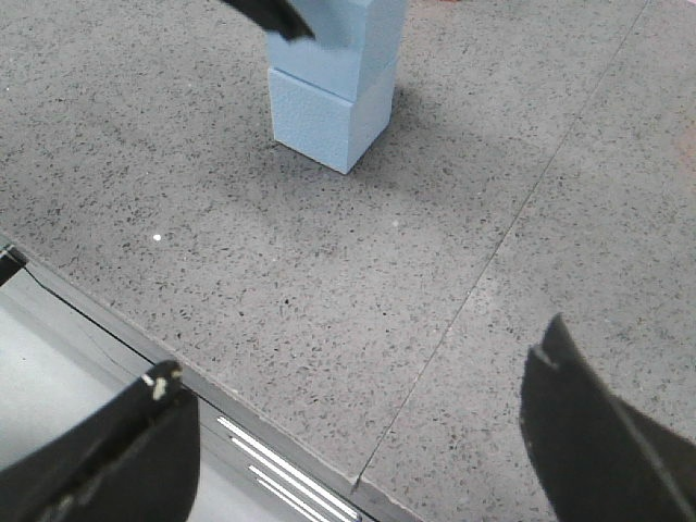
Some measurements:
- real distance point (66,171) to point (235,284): 14.4 cm
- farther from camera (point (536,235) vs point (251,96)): point (251,96)
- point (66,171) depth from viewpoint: 35.5 cm
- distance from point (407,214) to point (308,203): 6.4 cm
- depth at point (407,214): 34.5 cm
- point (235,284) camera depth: 31.4 cm
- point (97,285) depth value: 31.1 cm
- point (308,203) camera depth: 34.7 cm
